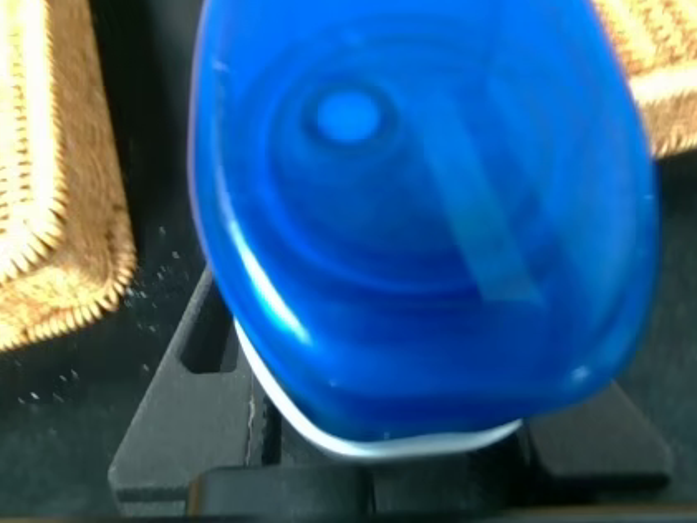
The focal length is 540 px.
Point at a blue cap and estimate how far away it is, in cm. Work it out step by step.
Location: (423, 184)
Endpoints: (192, 200), (648, 152)
Span in the image = sqrt((648 - 192)^2 + (200 - 152)^2) = 459 px
Real span: about 5.1 cm
Distance = focal length * real span / span in the image = 540 * 5.1 / 459 = 6.0 cm
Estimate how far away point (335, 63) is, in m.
0.062
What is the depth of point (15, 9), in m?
0.245
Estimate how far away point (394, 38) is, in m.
0.063
